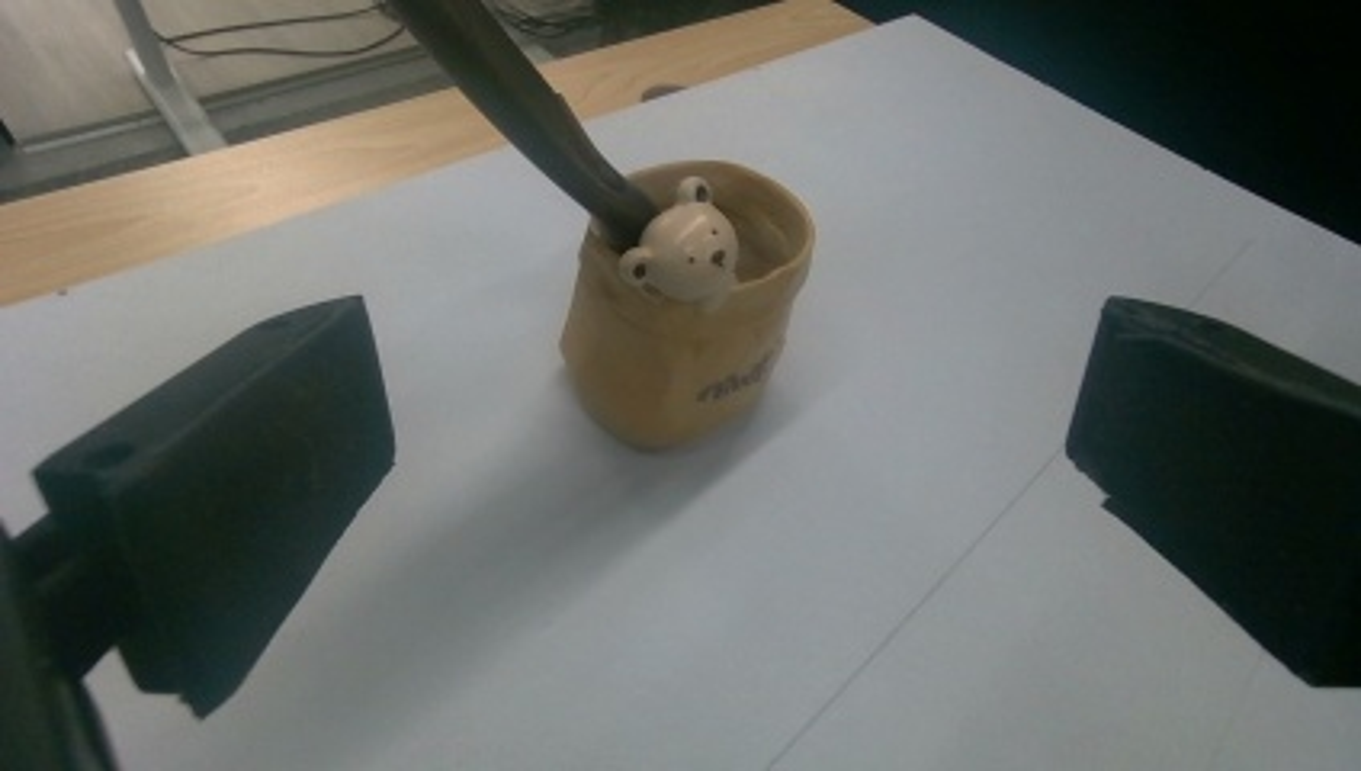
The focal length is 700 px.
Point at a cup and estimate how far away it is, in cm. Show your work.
Position in the image: (672, 361)
Opposite edges: (578, 269), (785, 338)
Apparent size = √((785 - 578)² + (338 - 269)²) = 218 px
True size ≈ 7.6 cm
Depth = focal length · true size / apparent size = 700 · 7.6 / 218 = 24.4 cm
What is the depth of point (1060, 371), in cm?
32.4
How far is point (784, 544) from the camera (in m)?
0.247
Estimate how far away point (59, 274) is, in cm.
30.4
